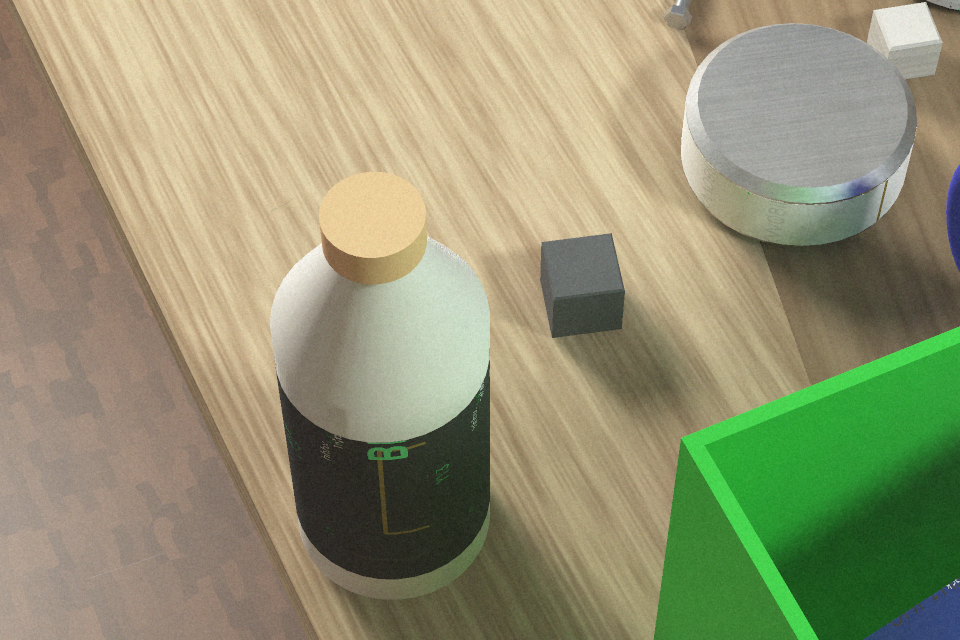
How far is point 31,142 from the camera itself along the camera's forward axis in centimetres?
195.2

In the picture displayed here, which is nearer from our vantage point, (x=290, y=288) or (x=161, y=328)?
(x=290, y=288)

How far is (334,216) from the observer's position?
63.9 centimetres

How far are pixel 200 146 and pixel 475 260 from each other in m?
0.118

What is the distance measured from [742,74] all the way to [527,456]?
0.551 feet

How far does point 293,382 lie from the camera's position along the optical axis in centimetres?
67.3

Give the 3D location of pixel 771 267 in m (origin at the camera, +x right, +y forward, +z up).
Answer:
(0.107, 0.840, 0.019)

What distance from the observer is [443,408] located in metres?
0.675

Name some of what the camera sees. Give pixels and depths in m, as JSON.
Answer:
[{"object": "can", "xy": [797, 134], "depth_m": 0.829}, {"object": "cube", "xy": [582, 285], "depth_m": 0.805}]

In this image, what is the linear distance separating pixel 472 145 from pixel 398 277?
9.35 inches

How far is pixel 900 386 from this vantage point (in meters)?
0.564

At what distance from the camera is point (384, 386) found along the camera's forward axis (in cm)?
66.1

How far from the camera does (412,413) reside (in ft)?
2.193

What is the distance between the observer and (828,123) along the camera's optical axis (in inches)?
32.77

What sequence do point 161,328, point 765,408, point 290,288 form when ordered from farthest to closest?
1. point 161,328
2. point 290,288
3. point 765,408

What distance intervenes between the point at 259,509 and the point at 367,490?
0.093 metres

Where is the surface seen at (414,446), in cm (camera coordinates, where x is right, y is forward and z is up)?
(-2.0, 68.4, -3.8)

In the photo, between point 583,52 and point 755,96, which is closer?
point 755,96
